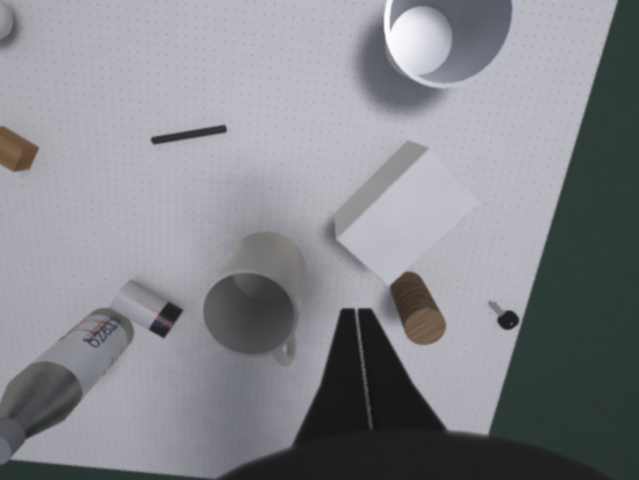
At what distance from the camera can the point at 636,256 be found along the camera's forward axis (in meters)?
1.260

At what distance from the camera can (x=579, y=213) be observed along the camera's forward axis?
1215mm

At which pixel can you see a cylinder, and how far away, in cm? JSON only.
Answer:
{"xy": [417, 309], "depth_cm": 31.3}

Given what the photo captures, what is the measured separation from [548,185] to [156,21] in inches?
15.20

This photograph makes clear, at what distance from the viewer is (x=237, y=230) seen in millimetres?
373

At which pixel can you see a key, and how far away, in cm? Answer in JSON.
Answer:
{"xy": [504, 316], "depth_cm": 39.4}

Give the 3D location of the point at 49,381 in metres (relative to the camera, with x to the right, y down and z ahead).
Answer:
(-0.216, 0.112, 0.307)

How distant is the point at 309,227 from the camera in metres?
0.370

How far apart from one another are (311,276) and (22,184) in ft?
0.971

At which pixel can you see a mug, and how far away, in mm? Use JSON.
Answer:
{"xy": [257, 300], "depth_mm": 392}

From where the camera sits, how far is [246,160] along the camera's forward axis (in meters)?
0.349

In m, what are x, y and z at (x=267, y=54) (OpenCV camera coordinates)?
(-0.045, -0.164, 0.317)

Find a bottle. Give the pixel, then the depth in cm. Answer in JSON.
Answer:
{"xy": [52, 385], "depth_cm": 30.7}

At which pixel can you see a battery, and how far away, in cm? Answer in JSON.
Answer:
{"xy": [145, 308], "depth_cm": 37.0}

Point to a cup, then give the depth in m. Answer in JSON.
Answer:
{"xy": [450, 15], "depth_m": 0.294}

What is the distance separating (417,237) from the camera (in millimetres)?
286

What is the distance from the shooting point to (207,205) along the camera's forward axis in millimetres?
364

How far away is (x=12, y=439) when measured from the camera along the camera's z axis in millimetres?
274
